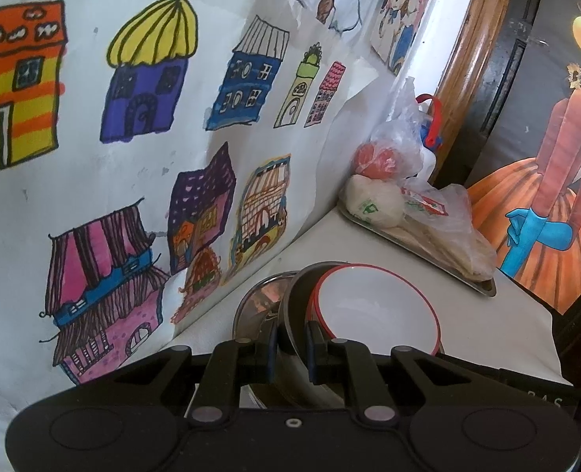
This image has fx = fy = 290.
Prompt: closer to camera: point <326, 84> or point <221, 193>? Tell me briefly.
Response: Point <221, 193>.

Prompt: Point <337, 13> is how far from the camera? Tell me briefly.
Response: Roughly 16.5 cm from the viewpoint.

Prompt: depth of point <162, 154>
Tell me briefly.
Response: Approximately 11.0 cm.

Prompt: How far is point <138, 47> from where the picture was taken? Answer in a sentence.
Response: That's 7.2 cm.

